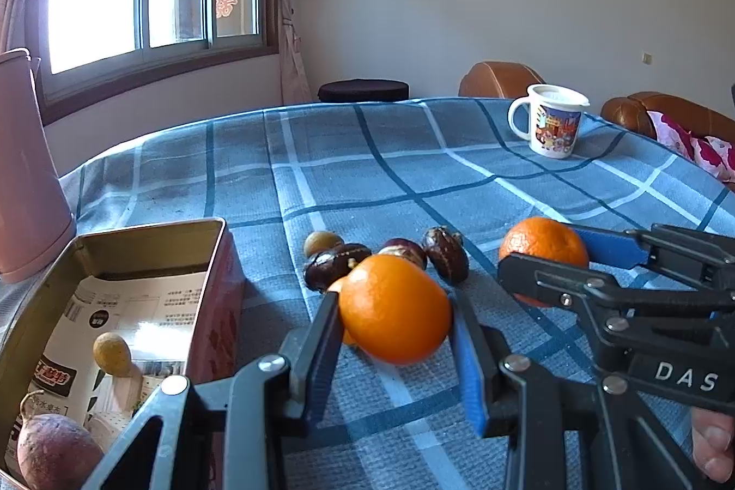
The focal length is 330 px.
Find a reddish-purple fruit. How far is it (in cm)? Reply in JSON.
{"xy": [405, 245], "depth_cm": 20.9}
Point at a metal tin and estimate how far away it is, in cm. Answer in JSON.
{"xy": [202, 245], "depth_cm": 20.6}
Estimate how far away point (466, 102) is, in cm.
50.7
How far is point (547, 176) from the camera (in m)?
0.401
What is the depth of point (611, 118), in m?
2.056
